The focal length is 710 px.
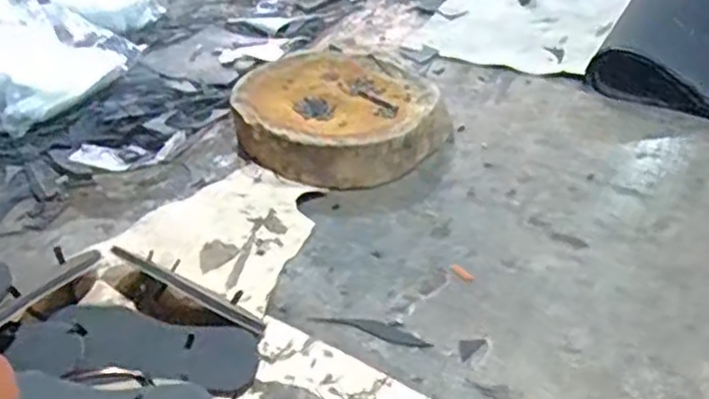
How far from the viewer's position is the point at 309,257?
988 mm

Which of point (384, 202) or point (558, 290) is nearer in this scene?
point (558, 290)

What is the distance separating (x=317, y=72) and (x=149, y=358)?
689mm

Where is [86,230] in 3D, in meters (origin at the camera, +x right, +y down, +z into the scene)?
(-0.398, 0.047, 1.049)

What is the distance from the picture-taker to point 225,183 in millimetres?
1132

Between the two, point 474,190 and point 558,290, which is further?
point 474,190

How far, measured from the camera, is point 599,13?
162.5cm

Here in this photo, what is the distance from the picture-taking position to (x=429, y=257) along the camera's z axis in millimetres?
1004

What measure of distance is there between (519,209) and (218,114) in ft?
1.994

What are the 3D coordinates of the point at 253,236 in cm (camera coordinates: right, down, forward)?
(-14.5, 5.4, 101.1)

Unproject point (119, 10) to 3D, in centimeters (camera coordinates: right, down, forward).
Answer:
(-57.9, -46.6, 174.3)

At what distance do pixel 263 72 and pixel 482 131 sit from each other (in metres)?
0.420

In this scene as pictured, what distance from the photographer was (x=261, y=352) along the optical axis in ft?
2.700

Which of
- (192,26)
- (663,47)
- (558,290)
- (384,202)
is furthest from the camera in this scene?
(192,26)

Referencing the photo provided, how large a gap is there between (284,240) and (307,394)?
283 mm

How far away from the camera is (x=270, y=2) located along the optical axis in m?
1.946

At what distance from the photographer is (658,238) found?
1072mm

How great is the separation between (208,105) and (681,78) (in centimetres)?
90.2

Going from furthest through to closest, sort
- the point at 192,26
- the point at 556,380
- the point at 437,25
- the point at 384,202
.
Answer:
the point at 192,26
the point at 437,25
the point at 384,202
the point at 556,380

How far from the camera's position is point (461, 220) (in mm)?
1081

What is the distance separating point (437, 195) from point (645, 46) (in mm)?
550

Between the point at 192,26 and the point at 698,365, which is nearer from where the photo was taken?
the point at 698,365

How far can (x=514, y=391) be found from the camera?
0.796 meters
